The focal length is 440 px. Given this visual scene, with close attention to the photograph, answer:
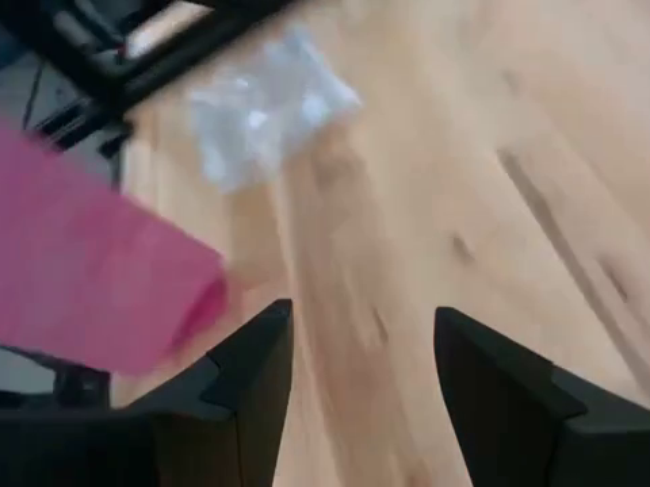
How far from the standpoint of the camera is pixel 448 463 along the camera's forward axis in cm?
24.0

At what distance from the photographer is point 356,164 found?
0.366 meters

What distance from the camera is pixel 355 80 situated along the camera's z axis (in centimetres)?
41.3

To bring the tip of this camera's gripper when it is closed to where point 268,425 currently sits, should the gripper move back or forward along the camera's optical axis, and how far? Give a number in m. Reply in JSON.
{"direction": "back", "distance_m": 0.031}

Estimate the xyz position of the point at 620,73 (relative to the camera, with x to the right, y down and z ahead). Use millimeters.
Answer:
(204, -117, 300)

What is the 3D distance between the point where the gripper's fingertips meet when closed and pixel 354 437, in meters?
0.188

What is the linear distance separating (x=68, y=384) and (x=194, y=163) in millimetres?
239

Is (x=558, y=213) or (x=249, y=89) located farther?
(x=249, y=89)

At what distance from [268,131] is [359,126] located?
0.313 feet

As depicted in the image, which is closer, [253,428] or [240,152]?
[253,428]

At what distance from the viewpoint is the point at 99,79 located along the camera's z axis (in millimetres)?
540

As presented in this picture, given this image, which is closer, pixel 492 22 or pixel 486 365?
pixel 486 365

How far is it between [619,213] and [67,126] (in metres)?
0.643

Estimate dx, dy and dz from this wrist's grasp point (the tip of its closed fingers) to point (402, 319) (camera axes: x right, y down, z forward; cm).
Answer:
(4.0, 3.1, 17.9)

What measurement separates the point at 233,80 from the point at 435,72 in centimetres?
23.5

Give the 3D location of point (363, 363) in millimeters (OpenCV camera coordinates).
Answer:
(25, 79, 287)

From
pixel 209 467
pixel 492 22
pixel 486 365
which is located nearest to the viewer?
pixel 209 467

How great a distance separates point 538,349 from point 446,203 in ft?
0.381

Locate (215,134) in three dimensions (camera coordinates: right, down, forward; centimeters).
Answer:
(-11.5, -11.5, 46.4)

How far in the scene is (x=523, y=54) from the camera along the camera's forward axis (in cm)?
34.2

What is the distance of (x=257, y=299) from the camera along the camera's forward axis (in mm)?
347

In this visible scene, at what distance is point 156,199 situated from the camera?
464 mm

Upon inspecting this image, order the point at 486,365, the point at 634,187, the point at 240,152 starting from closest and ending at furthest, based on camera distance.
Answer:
the point at 486,365 → the point at 634,187 → the point at 240,152

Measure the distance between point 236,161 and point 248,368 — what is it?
1.253 feet

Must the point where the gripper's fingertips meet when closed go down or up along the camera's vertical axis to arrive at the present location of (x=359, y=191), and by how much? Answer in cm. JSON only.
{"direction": "up", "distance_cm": 6.1}

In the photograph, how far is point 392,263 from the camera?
311mm

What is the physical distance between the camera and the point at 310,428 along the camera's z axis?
0.927 feet
